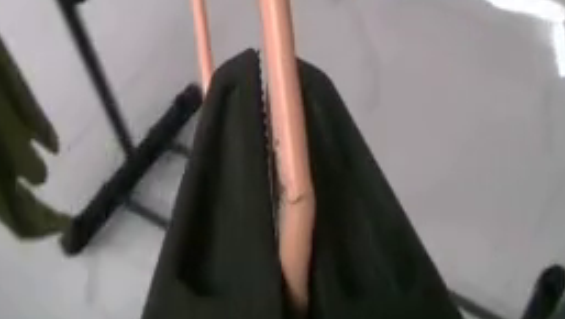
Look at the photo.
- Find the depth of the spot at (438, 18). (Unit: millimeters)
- Approx. 1486 mm
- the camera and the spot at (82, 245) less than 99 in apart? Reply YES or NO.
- YES
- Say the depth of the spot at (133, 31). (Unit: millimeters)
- Approx. 1507 mm
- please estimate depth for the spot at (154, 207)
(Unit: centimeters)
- Approx. 129.0 cm
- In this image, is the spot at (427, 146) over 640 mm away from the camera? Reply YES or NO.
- YES
